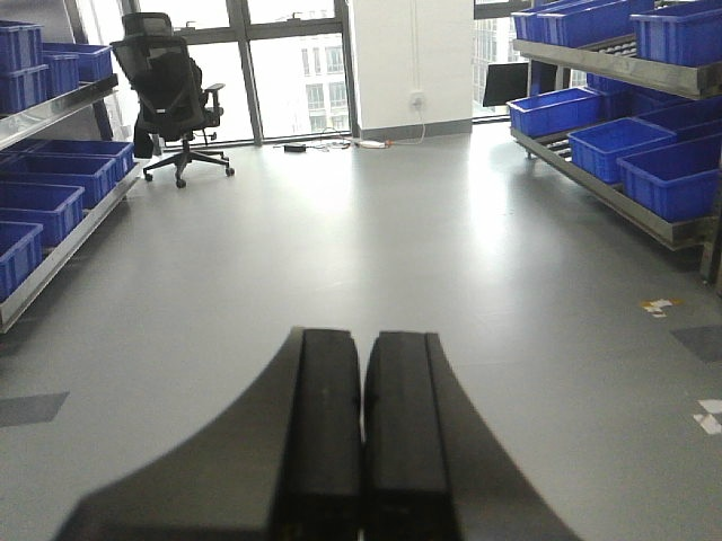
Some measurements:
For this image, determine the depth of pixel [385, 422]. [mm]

I'd estimate 88 mm.

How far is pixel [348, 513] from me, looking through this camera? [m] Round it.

0.08 m from the camera.

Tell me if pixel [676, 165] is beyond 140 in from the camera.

no

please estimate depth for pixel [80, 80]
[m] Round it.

Maybe 2.98 m.

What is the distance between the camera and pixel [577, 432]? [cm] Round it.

Maybe 142 cm.

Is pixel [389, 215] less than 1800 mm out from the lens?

no

